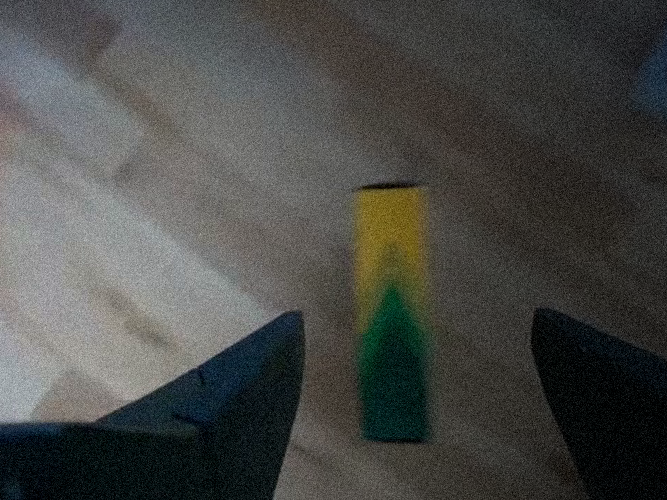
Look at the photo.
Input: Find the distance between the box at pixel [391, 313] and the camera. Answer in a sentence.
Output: The camera is 17.6 centimetres from the box at pixel [391, 313].
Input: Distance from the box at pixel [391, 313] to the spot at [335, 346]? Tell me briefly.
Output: roughly 8.8 centimetres
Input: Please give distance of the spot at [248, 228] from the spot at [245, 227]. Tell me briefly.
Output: roughly 0.2 centimetres
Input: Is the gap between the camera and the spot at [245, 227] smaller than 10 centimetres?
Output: No
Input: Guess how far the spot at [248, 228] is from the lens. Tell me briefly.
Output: 26.8 centimetres, roughly.
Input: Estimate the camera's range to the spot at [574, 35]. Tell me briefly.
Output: Roughly 24.5 centimetres from the viewpoint.
